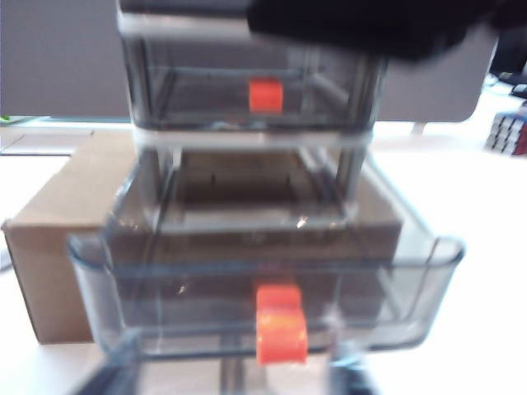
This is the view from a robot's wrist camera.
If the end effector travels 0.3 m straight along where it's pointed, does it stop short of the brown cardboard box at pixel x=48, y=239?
No

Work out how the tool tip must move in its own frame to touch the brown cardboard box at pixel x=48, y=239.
Move 11.6 cm left, 4.3 cm down and 10.8 cm forward.

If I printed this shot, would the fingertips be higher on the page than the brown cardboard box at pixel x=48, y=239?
No.

